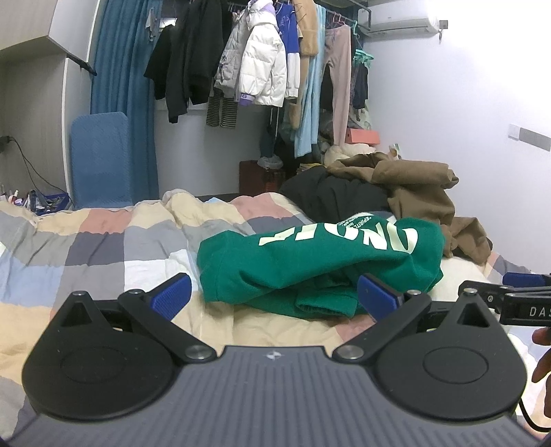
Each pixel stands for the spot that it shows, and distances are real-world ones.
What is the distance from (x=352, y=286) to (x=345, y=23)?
7.266ft

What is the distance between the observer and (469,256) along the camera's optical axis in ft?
2.325

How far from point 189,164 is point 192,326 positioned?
2.340m

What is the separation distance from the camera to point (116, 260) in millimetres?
610

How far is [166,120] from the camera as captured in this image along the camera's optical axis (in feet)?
7.300

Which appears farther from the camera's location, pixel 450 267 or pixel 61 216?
pixel 61 216

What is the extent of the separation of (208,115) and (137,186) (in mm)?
944

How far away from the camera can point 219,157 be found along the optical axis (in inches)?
103.92

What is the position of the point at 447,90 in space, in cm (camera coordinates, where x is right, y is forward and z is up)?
(141.7, 160.4, 103.5)

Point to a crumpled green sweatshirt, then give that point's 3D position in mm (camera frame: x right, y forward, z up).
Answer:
(320, 261), at (80, 460, -85)

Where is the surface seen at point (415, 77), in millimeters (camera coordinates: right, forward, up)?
(1256, 1830, 1246)

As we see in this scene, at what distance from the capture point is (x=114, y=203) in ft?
4.534

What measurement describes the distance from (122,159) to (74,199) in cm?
42.3

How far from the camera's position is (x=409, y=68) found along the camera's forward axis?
1863mm

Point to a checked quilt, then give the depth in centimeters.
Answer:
[103, 248], 64.2 centimeters

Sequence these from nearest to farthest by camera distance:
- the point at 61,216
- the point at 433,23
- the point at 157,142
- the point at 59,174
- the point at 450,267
the point at 450,267 → the point at 61,216 → the point at 59,174 → the point at 433,23 → the point at 157,142

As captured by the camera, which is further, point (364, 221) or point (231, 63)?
point (231, 63)

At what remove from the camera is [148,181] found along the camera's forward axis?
2250mm

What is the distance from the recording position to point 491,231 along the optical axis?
1470 millimetres
